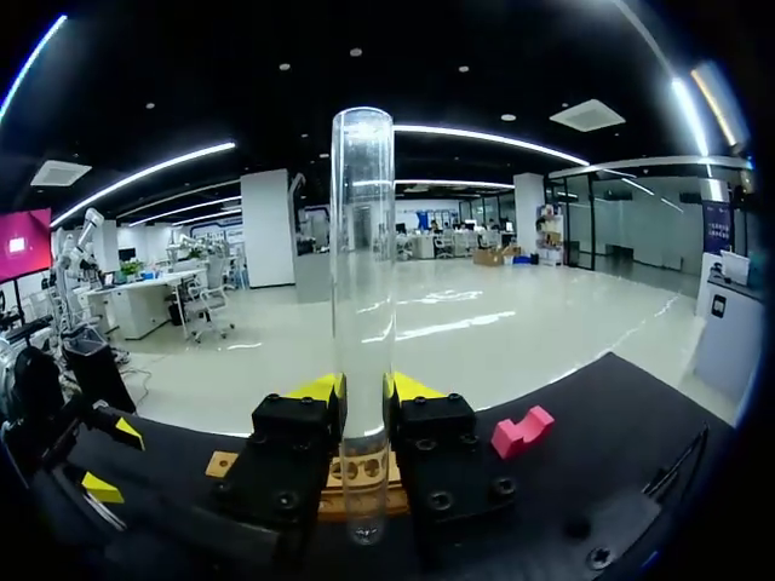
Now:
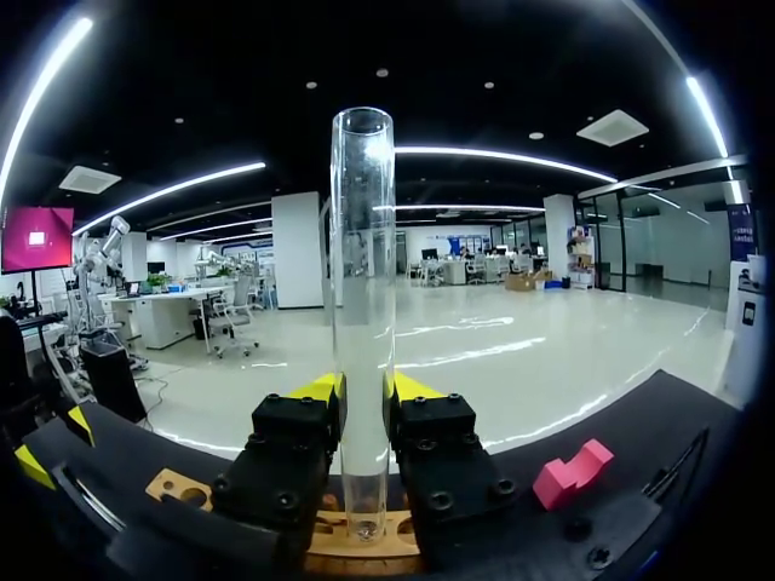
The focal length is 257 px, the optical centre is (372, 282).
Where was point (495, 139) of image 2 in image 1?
[467, 119]
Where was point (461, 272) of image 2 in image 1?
[430, 247]
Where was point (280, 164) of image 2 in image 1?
[250, 142]
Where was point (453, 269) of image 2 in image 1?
[421, 243]
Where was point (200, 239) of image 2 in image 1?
[169, 221]
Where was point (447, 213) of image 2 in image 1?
[415, 188]
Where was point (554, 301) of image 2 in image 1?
[522, 277]
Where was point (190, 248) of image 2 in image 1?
[160, 231]
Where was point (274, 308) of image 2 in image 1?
[245, 287]
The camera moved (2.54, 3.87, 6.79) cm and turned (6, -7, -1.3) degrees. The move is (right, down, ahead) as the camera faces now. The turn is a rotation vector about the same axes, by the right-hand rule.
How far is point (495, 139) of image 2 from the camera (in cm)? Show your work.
Same point in image 1: (467, 119)
Lens distortion: too large to triangulate
Estimated depth ~ 310.4 cm
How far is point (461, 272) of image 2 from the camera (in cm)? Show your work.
Same point in image 1: (430, 247)
Lens distortion: small
Corrected for the turn = (430, 247) rotated by (-6, 7, 1.3) degrees = (464, 275)
Parallax in x = 464 - 461 = 3 px, too small to triangulate
Estimated depth ~ 554.3 cm
